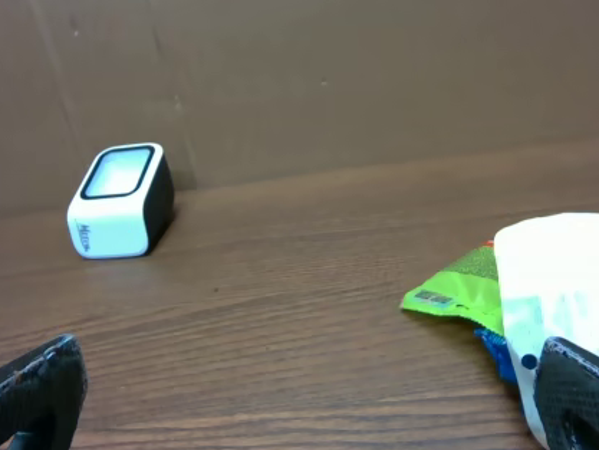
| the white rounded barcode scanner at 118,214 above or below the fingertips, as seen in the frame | Above |
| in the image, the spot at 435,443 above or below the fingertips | Below |
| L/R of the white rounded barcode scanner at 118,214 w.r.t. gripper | Left |
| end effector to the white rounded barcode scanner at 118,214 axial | 0.361 m |
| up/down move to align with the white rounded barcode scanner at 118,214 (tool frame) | 0.155 m down |
